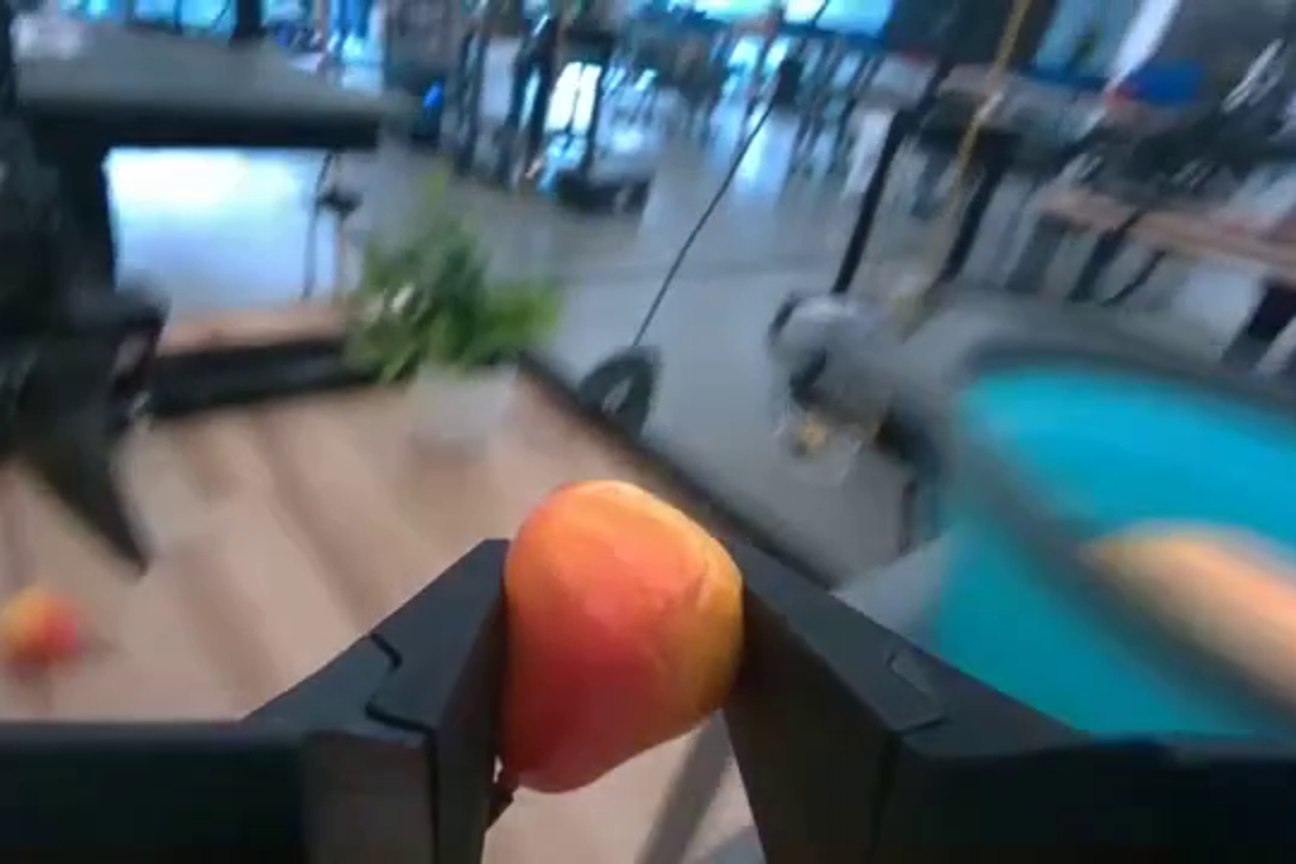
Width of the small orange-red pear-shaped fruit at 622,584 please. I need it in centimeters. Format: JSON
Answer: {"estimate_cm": 2.6}
